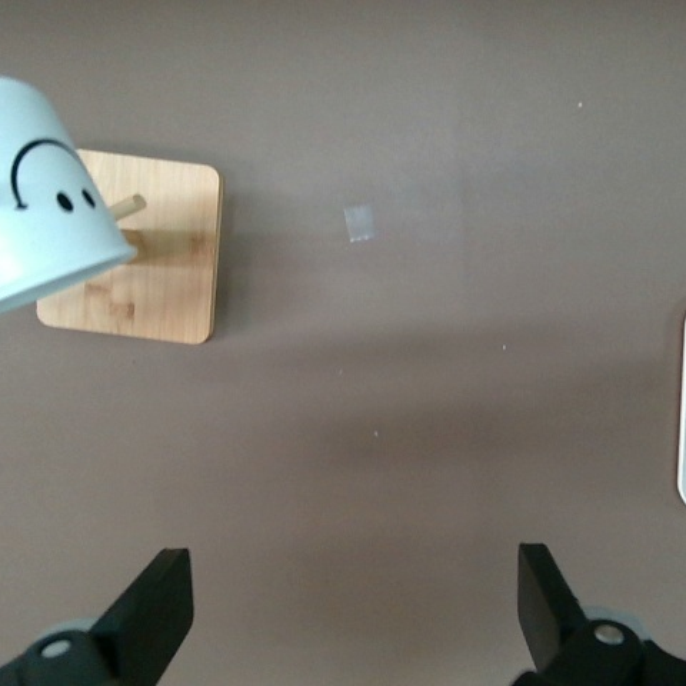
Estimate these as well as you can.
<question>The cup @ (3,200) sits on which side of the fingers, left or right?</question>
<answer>left</answer>
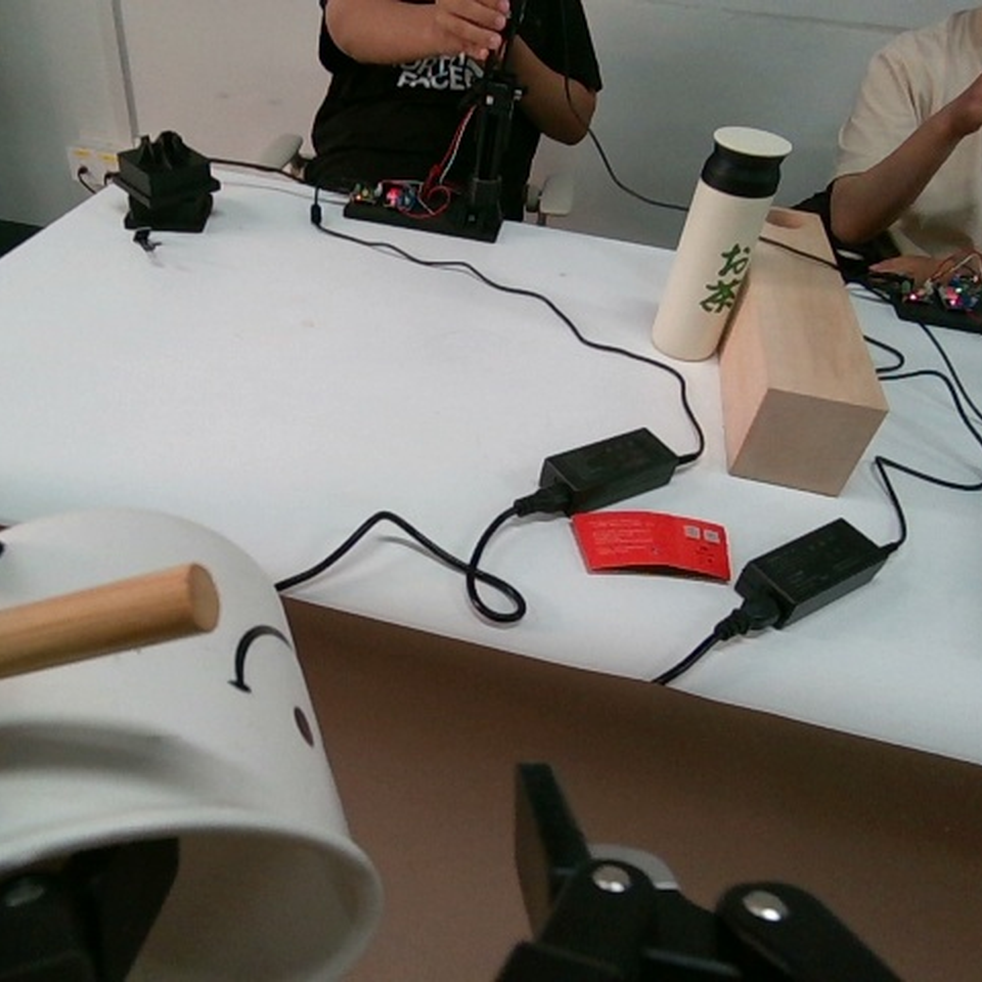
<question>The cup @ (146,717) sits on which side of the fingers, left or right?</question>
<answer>left</answer>
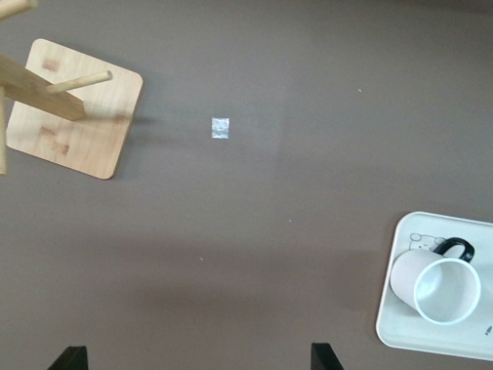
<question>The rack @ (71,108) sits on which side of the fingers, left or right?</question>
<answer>left</answer>
